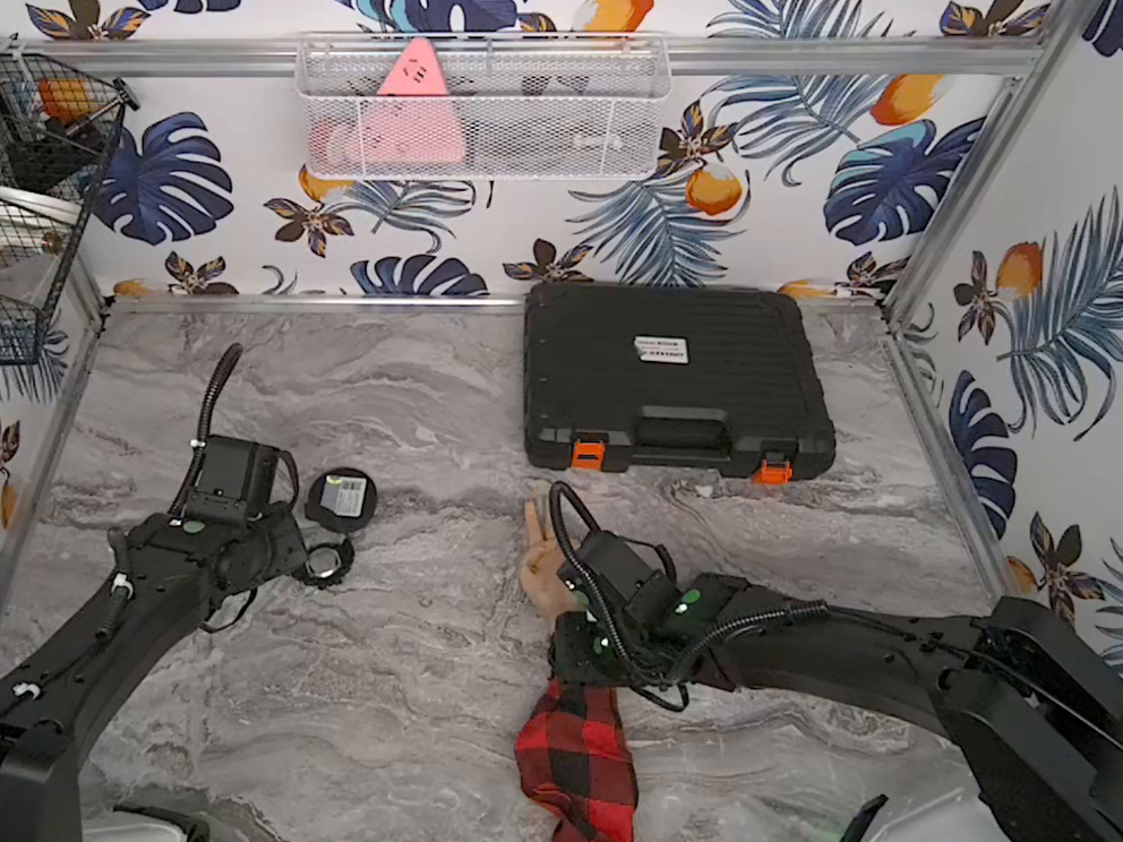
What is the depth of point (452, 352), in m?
1.189
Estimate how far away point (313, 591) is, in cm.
95.5
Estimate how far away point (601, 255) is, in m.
1.224
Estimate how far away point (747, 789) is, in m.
0.829
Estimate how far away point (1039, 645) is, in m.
0.470
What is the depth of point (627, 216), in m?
1.164
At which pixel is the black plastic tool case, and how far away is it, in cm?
(703, 379), 106.5 cm
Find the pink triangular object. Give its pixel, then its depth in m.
(414, 105), 0.941 m
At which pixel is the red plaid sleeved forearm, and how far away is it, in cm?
(573, 750), 80.6 cm
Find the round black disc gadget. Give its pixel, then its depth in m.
(343, 499), 1.013 m
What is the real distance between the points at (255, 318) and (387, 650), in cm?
54.5
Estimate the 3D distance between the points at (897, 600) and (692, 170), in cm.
57.8
